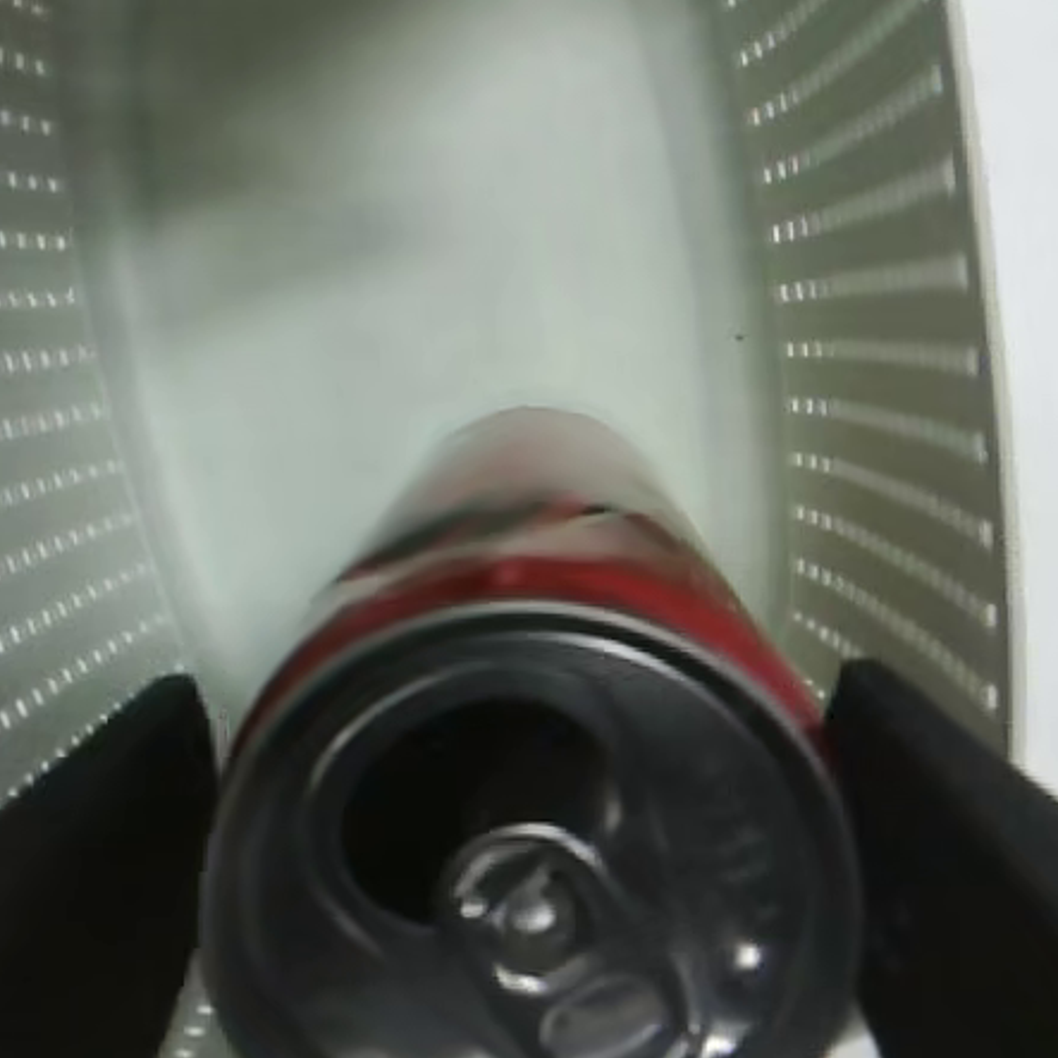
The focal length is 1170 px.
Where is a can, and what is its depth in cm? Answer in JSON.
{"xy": [531, 882], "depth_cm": 9.3}
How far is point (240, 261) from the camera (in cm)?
28.9
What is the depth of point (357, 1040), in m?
0.099
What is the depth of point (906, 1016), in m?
0.100
